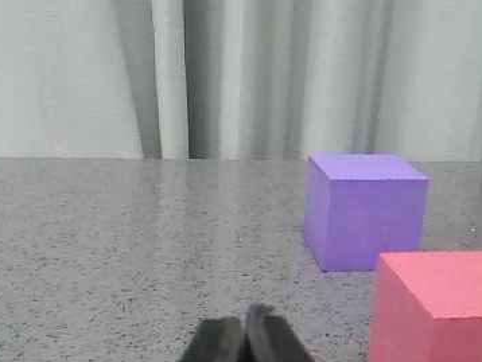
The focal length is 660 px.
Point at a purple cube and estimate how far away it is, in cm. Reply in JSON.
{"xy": [364, 197], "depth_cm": 39.2}
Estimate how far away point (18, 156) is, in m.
0.637
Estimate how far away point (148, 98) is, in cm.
64.8
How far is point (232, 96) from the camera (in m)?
0.645
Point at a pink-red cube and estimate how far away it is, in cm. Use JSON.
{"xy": [477, 347], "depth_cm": 23.6}
